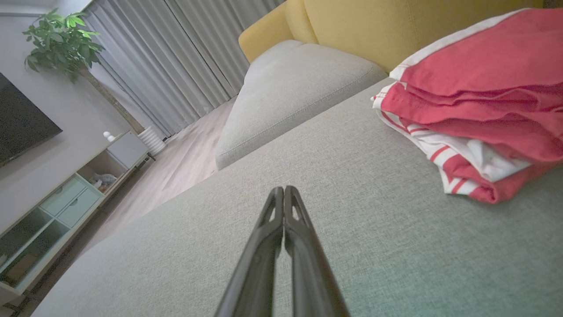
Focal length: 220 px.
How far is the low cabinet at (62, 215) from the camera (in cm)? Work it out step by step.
Physical span ≈ 35.1 cm
Edges: (43, 198), (78, 230)
Span in the image = √((78 - 43)² + (230 - 198)²) = 47 px
Distance from the camera = focal length × physical span / span in the image = 220 × 35.1 / 47 = 164.3 cm
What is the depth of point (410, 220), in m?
0.158
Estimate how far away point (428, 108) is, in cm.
18.9
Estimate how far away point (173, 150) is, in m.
2.794
